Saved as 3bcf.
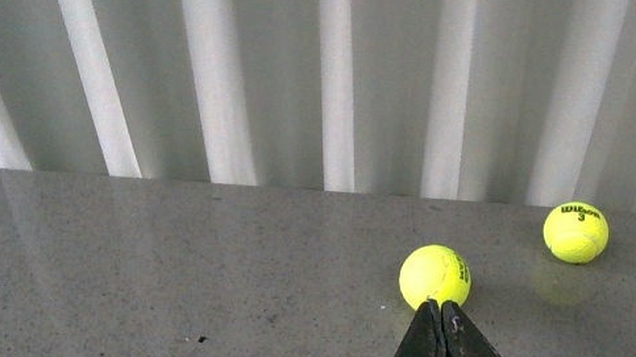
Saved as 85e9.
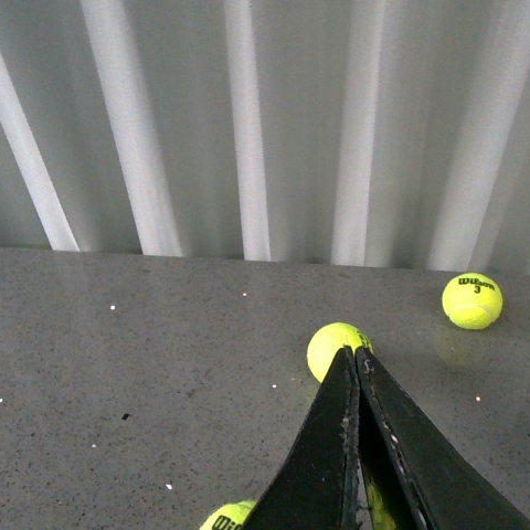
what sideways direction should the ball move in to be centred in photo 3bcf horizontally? left
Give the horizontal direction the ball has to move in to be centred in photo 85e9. left
